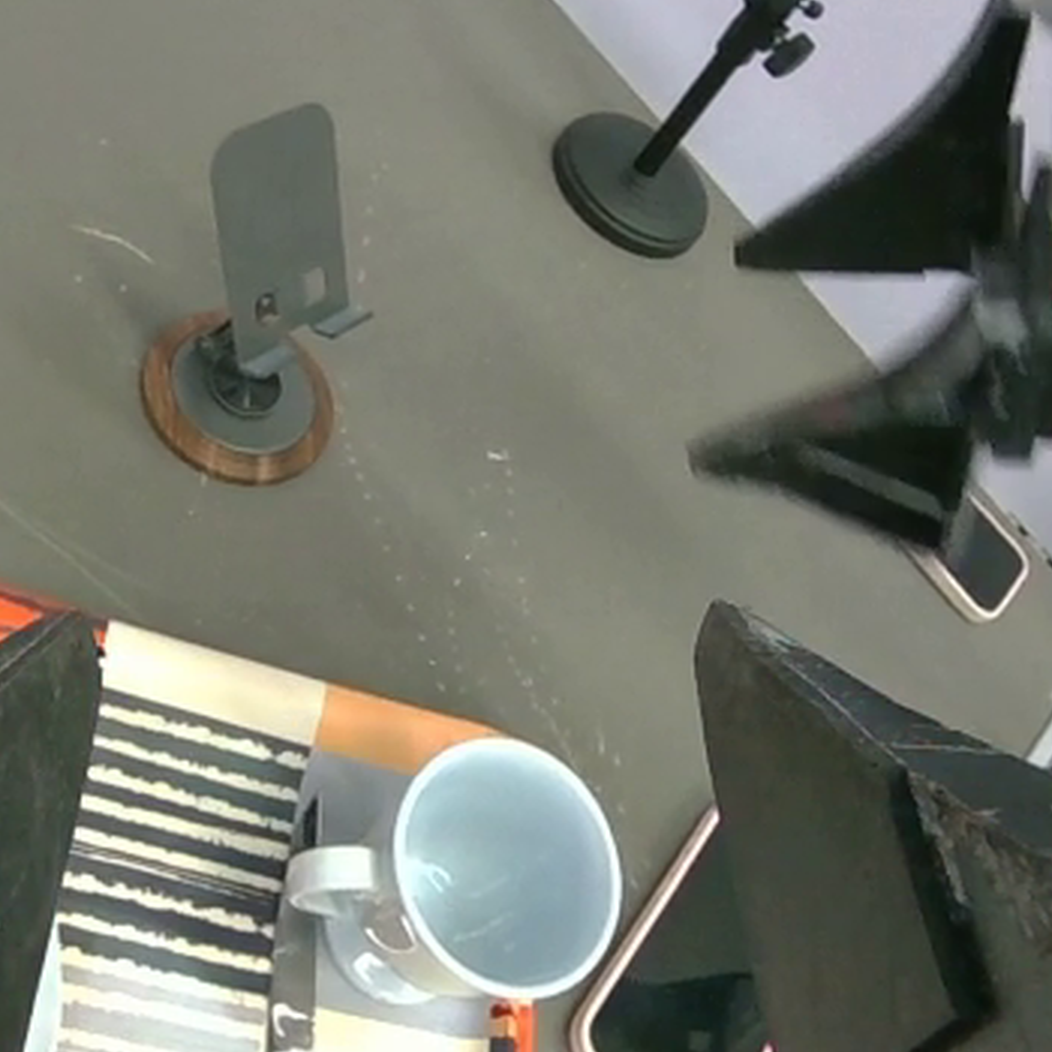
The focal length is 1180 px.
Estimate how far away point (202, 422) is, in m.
0.534
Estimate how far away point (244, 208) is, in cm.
46.2
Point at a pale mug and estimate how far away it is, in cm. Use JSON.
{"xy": [485, 885], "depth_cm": 44.5}
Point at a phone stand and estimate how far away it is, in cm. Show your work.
Position in the image: (238, 398)
Edges: (211, 472), (333, 123)
Size in pixels = sqrt((333 - 211)^2 + (472 - 123)^2) = 370 px
Physical size: about 16.1 cm
Distance from the camera = focal length * physical size / size in pixels = 1180 * 16.1 / 370 = 51.3 cm
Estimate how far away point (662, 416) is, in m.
0.679
